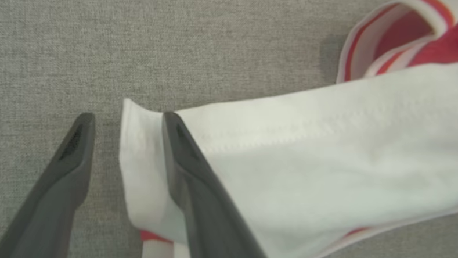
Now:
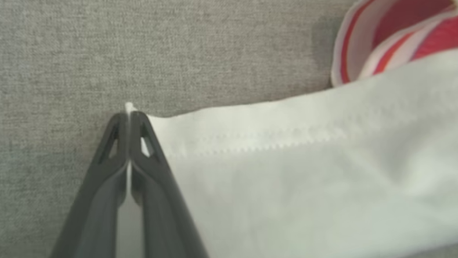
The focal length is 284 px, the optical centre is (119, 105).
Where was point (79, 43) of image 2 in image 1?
[125, 55]
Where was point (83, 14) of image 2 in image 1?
[128, 31]
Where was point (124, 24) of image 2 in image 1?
[161, 39]
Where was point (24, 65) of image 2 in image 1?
[82, 72]
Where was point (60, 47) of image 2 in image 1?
[110, 58]
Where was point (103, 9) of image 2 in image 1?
[144, 27]
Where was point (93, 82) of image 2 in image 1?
[136, 86]
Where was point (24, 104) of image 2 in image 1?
[81, 103]
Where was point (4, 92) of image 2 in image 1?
[66, 93]
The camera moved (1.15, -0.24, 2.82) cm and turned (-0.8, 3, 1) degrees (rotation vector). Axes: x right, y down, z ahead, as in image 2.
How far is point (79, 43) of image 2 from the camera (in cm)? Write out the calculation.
Same point in image 1: (125, 55)
Lens distortion: small
Corrected for the turn = (125, 55) rotated by (0.8, -3, -1) degrees = (109, 51)
Shift in x = 109 − 79 = 30 px
Pixels from centre = 109 − 119 = -10 px
Depth = (focal length × move right − pixels from centre × move ahead) / shift = (284 × 1.15 − (-10) × 2.82) / 30 = (326.6 − (-28.2)) / 30 = 354.8 / 30 = 11.8 cm
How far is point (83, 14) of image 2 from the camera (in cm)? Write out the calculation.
Same point in image 1: (128, 31)
Lens distortion: small
Corrected for the turn = (128, 31) rotated by (0.8, -3, -1) degrees = (112, 27)
Shift in x = 112 − 83 = 29 px
Pixels from centre = 112 − 119 = -7 px
Depth = (focal length × move right − pixels from centre × move ahead) / shift = (284 × 1.15 − (-7) × 2.82) / 29 = (326.6 − (-19.74)) / 29 = 346.34 / 29 = 11.9 cm
